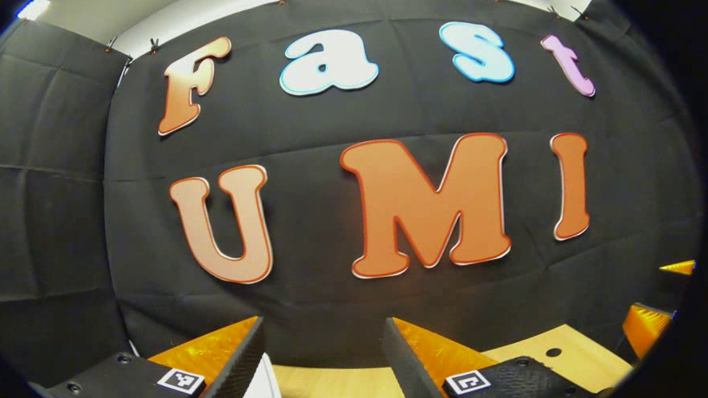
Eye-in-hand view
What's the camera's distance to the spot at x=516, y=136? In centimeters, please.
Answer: That's 53.4cm.
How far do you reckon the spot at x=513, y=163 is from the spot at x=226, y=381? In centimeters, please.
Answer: About 67.4cm, straight-line.
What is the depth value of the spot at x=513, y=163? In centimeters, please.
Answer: The spot at x=513, y=163 sits about 53.9cm away.
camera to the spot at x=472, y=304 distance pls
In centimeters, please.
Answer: Looks like 58.9cm.
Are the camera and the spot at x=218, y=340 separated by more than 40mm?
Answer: Yes.
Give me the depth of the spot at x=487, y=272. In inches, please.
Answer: Looks like 22.5in.
